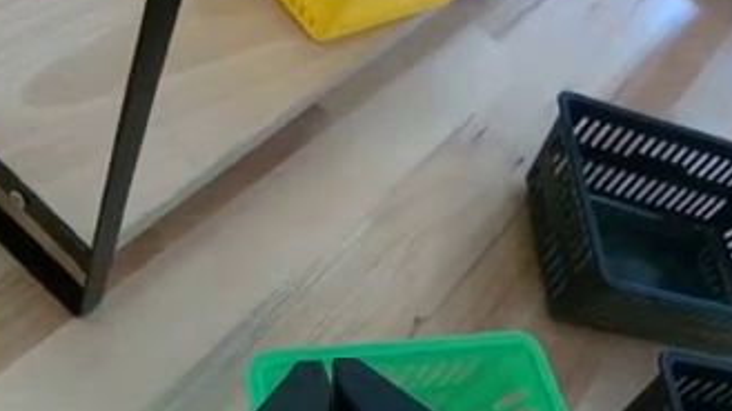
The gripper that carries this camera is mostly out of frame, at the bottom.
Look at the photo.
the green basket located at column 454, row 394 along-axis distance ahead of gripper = 15 cm
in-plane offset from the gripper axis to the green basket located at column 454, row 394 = right by 6 cm / down by 9 cm
